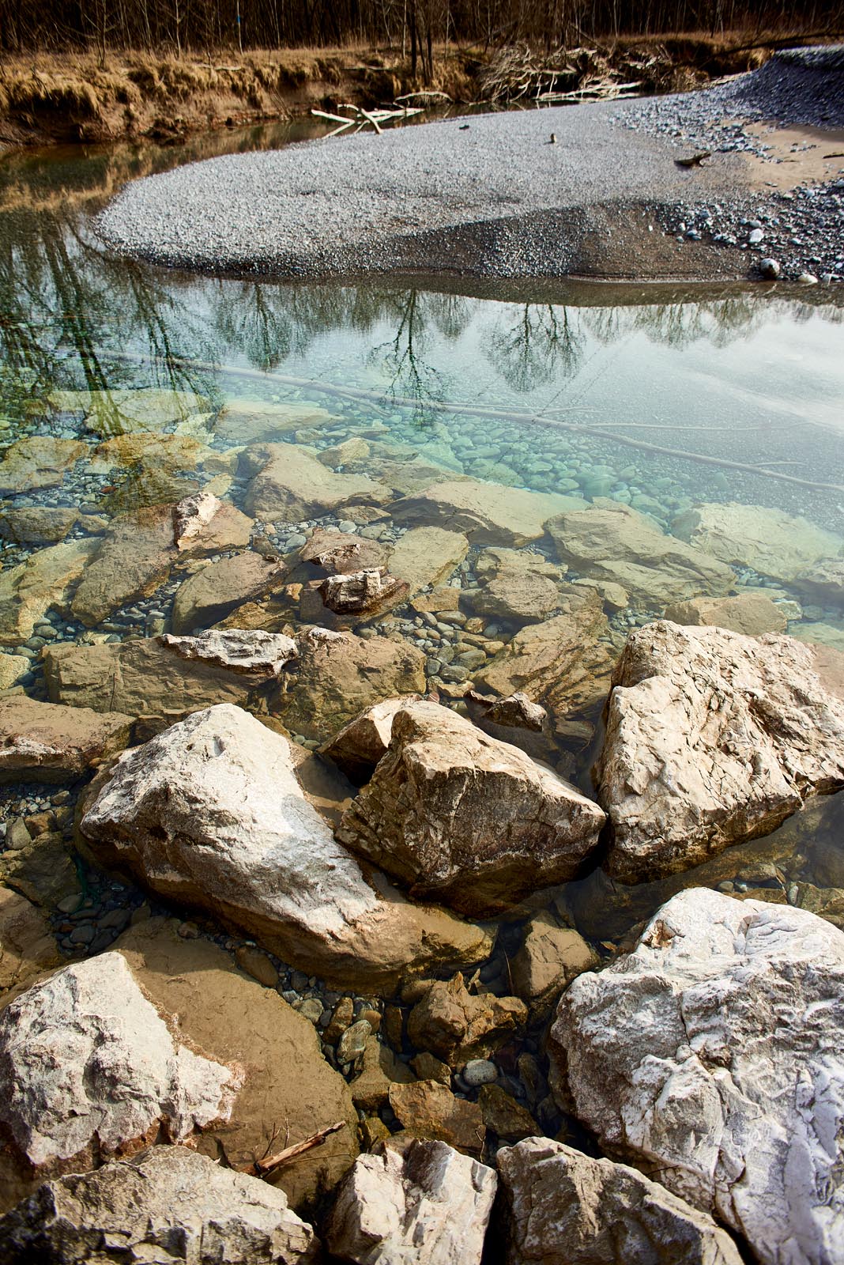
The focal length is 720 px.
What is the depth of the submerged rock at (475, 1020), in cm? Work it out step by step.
Opposite edges: (422, 996), (506, 1040)
Actual size ~ 29.9 cm
Apparent size = sqrt((506 - 422)**2 + (1040 - 996)**2) = 95 px
Distance from the camera = focal length * actual size / apparent size = 720 * 29.9 / 95 = 226.6 cm
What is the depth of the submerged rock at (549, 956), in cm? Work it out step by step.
Opposite edges: (512, 991), (580, 935)
Actual size ~ 29.8 cm
Apparent size = sqrt((580 - 512)**2 + (991 - 935)**2) = 88 px
Distance from the camera = focal length * actual size / apparent size = 720 * 29.8 / 88 = 243.8 cm
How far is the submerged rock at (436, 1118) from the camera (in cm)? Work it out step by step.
Opposite edges: (388, 1098), (485, 1127)
Actual size ~ 29.1 cm
Apparent size = sqrt((485 - 388)**2 + (1127 - 1098)**2) = 101 px
Distance from the camera = focal length * actual size / apparent size = 720 * 29.1 / 101 = 207.4 cm
